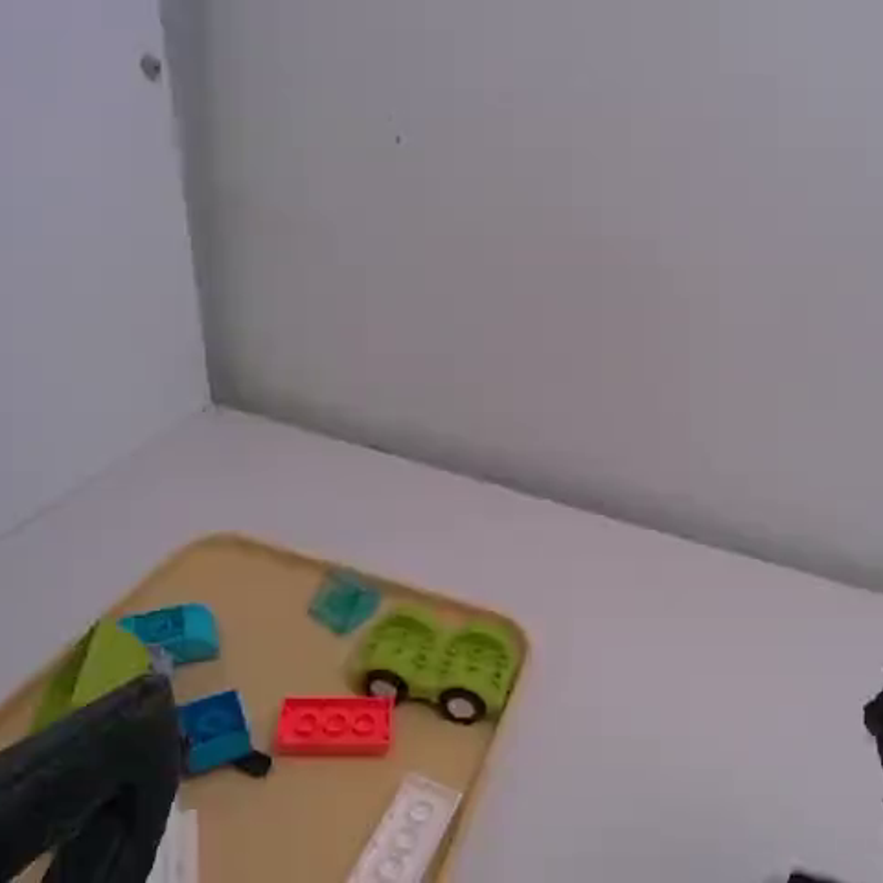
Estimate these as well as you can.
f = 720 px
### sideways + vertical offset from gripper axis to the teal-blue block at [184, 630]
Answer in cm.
21.5 cm to the left, 22.4 cm down

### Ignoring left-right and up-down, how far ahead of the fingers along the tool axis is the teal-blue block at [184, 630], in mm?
279 mm

